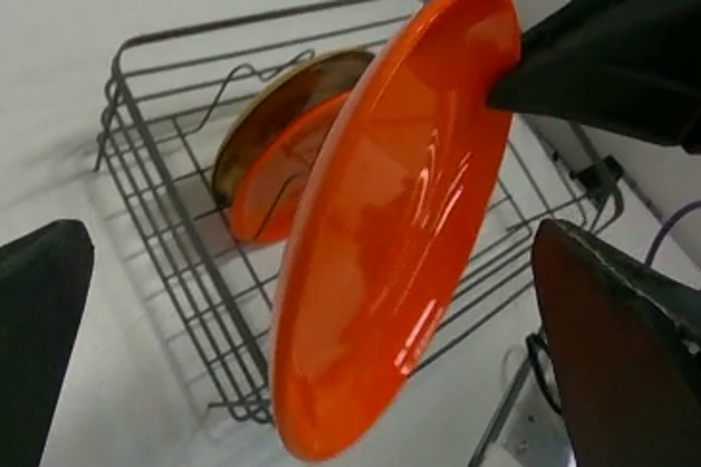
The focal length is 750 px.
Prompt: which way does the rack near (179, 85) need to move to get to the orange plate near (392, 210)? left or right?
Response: right

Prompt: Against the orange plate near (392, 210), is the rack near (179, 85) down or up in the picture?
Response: up

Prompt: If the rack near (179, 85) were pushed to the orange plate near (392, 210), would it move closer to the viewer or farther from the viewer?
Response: closer

